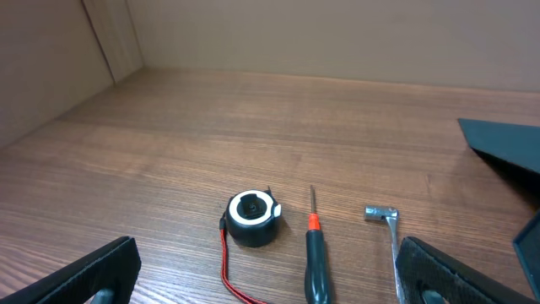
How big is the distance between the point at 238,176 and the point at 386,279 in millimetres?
205

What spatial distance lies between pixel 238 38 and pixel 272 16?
3.60 inches

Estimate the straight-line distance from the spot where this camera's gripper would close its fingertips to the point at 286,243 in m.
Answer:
0.191

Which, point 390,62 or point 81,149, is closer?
point 81,149

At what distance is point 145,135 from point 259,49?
0.312m

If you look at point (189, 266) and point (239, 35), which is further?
point (239, 35)

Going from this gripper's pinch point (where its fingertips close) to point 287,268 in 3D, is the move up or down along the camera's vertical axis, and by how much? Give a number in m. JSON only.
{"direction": "down", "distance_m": 0.074}

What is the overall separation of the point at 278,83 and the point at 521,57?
1.452ft

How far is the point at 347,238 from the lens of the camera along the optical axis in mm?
278

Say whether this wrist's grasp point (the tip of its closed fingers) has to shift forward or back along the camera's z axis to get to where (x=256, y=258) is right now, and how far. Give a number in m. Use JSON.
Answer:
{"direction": "forward", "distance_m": 0.168}

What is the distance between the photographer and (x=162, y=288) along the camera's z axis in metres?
0.244

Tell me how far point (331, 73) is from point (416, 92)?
0.174 metres

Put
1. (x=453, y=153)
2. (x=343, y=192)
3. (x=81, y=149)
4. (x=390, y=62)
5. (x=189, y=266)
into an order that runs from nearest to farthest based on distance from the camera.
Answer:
(x=189, y=266)
(x=343, y=192)
(x=453, y=153)
(x=81, y=149)
(x=390, y=62)

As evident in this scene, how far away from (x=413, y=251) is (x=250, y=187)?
266mm

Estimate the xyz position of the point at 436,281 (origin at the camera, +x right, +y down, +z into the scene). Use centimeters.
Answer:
(4.5, 3.5, 7.5)

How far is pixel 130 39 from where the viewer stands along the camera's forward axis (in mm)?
668

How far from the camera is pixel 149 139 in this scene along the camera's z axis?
438mm

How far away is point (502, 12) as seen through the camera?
1.481 ft

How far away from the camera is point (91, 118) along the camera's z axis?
50.5cm

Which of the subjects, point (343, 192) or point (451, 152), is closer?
point (343, 192)

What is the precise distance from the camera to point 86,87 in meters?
0.573

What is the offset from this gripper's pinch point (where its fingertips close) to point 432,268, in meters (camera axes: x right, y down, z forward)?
(0.046, -0.001, -0.019)

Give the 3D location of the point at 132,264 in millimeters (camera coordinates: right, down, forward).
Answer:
(-47, 38, 92)

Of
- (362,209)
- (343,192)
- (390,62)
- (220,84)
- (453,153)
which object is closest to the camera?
(362,209)

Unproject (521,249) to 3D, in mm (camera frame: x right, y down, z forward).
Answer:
(236, 91, 256)

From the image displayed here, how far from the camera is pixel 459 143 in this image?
395 millimetres

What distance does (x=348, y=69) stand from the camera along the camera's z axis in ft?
1.896
